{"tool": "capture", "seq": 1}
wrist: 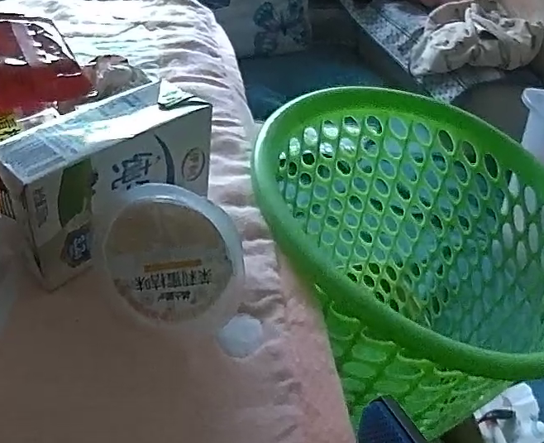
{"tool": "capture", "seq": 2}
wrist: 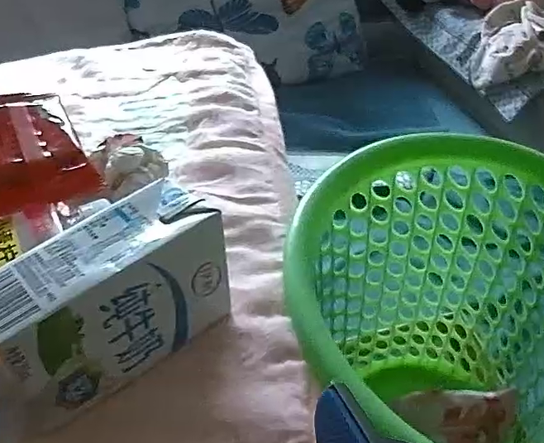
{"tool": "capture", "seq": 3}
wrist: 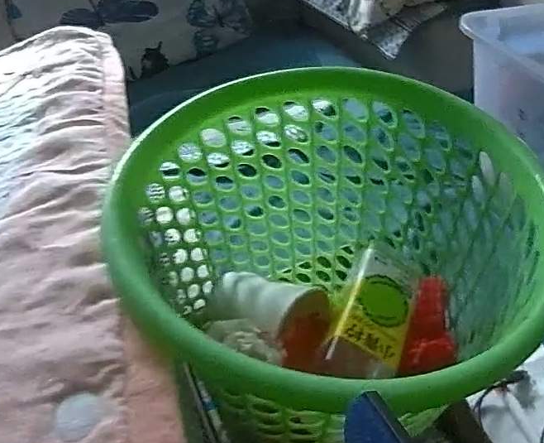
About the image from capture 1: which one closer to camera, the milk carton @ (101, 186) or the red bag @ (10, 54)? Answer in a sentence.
That would be the milk carton.

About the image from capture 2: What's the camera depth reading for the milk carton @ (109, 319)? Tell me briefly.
19 centimeters.

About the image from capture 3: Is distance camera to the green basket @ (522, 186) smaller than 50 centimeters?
yes

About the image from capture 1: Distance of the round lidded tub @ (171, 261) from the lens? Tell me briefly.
Around 22 centimeters.

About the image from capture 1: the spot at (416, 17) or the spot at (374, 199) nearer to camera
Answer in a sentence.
That would be the spot at (374, 199).

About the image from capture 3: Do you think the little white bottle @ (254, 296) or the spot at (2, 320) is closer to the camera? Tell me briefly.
Should be the spot at (2, 320).

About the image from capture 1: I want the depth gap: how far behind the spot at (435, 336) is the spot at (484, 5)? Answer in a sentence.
The spot at (484, 5) is farther by 81 centimeters.

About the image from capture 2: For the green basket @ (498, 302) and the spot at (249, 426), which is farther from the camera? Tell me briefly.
Farther: the green basket @ (498, 302)

